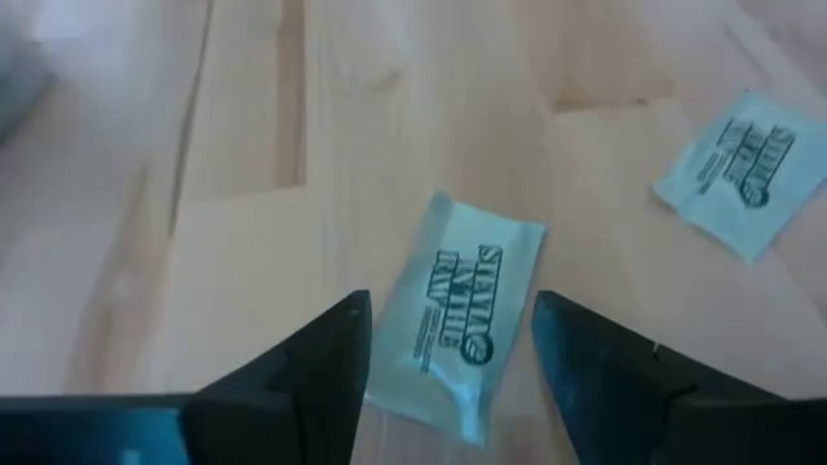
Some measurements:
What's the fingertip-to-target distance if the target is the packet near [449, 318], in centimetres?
Approx. 0.3cm
